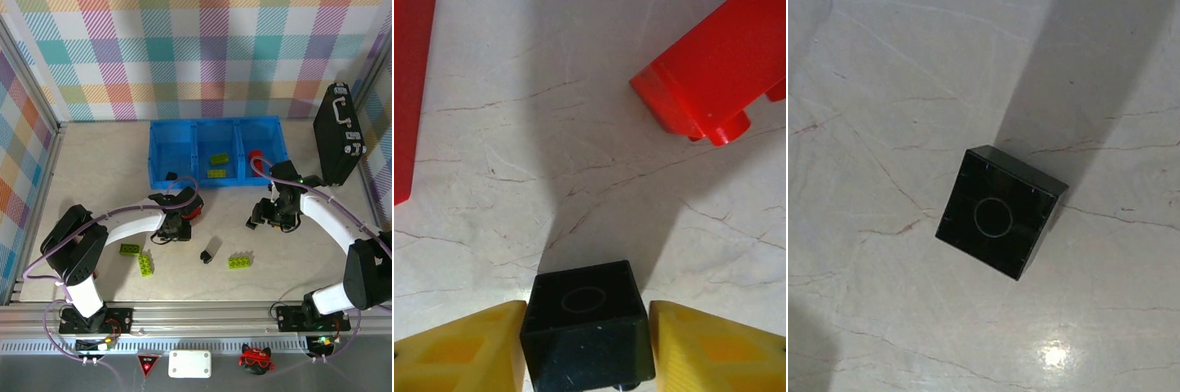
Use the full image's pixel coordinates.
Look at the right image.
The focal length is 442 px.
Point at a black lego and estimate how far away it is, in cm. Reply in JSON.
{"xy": [1002, 213], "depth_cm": 13.9}
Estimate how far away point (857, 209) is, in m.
0.18
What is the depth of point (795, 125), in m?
0.17
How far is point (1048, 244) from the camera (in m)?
0.16
